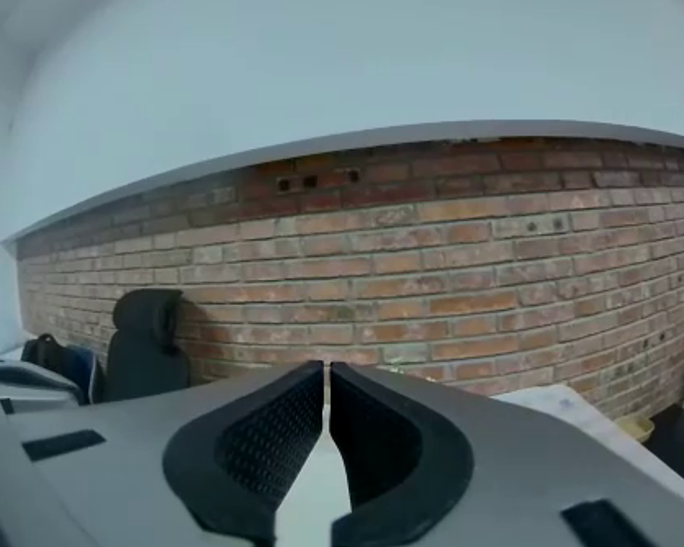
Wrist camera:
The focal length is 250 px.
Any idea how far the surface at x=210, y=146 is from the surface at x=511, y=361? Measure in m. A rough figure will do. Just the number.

0.94

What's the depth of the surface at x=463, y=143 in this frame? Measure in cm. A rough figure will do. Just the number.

55

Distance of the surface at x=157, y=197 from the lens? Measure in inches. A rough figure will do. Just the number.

28

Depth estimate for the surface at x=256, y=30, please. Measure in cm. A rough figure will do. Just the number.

45

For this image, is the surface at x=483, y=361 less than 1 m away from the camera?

yes

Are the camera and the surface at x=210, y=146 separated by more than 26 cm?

yes

